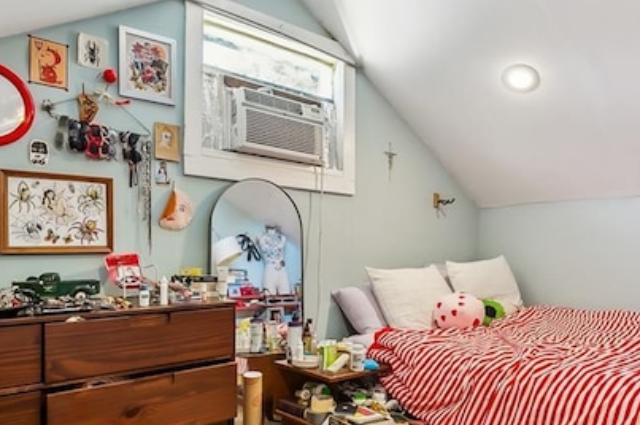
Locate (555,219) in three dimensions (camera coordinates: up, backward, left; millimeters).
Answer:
(-59, -3426, -1730)

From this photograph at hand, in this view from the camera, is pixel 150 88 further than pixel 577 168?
No

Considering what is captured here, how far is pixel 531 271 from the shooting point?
3537mm

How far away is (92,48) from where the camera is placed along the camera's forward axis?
211cm

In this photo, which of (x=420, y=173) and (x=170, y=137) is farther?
(x=420, y=173)

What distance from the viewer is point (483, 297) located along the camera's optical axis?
123 inches

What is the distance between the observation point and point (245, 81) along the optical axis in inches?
106

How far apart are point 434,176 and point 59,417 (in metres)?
2.89

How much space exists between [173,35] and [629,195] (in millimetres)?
2907

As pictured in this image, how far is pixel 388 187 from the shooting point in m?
3.27

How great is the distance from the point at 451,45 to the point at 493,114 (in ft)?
1.85

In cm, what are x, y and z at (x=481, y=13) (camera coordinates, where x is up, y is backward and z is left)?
(103, -255, -85)

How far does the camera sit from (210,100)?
2.52 m

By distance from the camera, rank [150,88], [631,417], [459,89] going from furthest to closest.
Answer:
[459,89]
[150,88]
[631,417]

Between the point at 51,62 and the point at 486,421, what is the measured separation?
2.24m

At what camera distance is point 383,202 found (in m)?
3.23

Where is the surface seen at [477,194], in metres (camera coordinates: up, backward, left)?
(0.14, -3.80, -1.27)

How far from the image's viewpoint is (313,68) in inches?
122

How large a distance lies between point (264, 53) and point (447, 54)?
3.52 ft

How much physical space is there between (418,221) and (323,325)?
3.68ft

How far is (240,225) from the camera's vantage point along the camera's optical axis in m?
2.46

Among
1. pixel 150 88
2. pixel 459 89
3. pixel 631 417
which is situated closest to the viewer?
pixel 631 417

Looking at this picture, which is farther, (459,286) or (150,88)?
(459,286)
